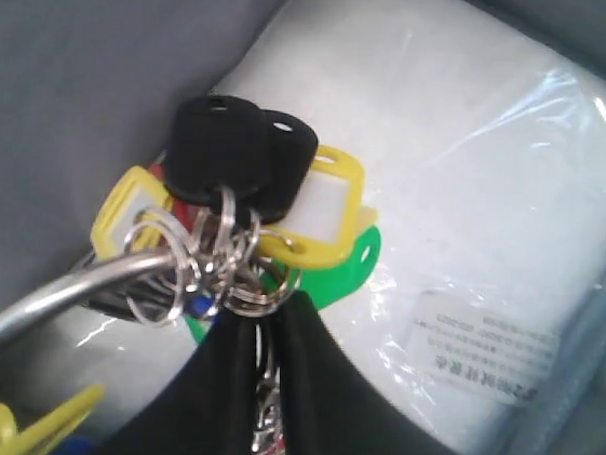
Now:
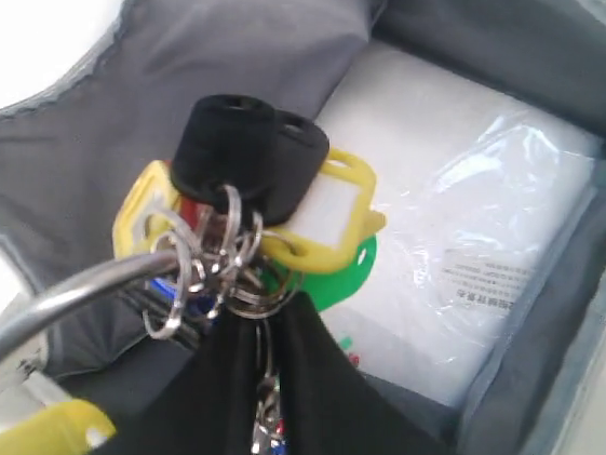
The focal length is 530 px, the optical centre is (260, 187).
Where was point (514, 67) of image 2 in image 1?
[566, 1]
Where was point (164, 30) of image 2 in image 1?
out of view
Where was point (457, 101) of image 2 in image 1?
[462, 48]
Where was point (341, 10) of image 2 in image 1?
out of view
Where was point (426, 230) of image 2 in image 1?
[396, 258]
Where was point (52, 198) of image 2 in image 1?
out of view
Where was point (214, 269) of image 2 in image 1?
moved
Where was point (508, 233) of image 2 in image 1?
[519, 270]
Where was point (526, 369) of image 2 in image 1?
out of view
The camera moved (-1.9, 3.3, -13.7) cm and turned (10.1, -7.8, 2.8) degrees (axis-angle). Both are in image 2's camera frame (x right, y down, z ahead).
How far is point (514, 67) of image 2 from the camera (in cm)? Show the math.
Same point in image 1: (566, 1)
Lens distortion: small
Without the rotation = (566, 1) rotated by (-10.1, 7.8, -2.8) degrees = (644, 72)
Shift in x = 644 - 514 = 130 px
Pixels from centre = 644 - 260 = 384 px
Depth = (focal length × move right - pixels from centre × move ahead) / shift = (530 × (-1.9) - 384 × (-13.7)) / 130 = (-1007 - (-5260.8)) / 130 = 4253.8 / 130 = 32.7 cm
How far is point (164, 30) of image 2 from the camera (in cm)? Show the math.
Same point in image 1: out of view, so can't triangulate
Depth ≈ 43.8 cm
